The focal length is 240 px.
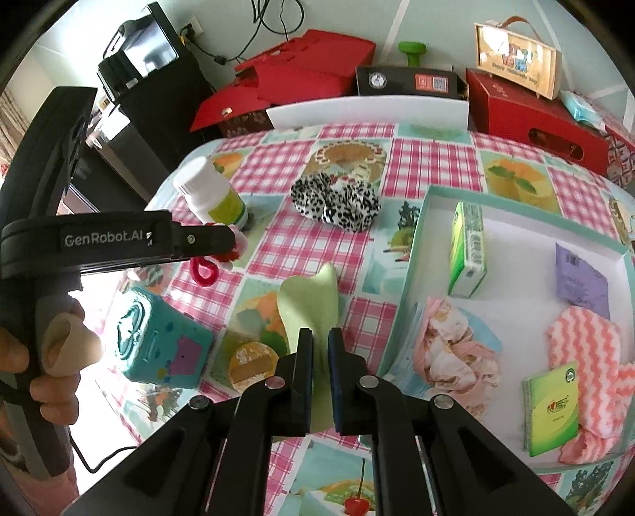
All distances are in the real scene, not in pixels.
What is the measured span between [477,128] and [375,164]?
11.15 inches

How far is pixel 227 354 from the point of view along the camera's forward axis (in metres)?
0.216

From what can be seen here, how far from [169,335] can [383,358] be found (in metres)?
0.165

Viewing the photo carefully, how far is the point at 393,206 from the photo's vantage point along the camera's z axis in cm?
24.2

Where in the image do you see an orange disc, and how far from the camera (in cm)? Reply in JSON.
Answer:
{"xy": [251, 363], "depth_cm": 18.6}

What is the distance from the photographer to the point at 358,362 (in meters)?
0.096

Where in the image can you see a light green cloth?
(311, 303)

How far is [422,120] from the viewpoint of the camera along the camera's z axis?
325 mm

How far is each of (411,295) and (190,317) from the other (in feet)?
0.766

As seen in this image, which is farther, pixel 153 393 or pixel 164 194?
pixel 164 194

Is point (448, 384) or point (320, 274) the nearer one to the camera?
point (448, 384)

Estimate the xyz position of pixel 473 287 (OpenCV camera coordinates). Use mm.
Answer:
(118, 11, 155)

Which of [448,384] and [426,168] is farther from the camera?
[426,168]

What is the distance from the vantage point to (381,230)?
0.761ft

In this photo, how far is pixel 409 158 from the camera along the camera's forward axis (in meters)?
0.272

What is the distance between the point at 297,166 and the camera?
1.073 feet

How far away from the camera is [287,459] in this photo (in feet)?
0.499

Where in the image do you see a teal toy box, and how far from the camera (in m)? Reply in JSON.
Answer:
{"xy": [162, 337], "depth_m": 0.162}

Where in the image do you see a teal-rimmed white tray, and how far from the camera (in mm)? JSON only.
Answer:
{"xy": [512, 245], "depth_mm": 176}

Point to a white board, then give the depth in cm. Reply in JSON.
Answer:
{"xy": [369, 111], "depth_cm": 35.3}

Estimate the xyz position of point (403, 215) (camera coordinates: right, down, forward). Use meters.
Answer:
(0.090, -0.059, 0.234)

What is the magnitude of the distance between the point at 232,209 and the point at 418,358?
24.6cm
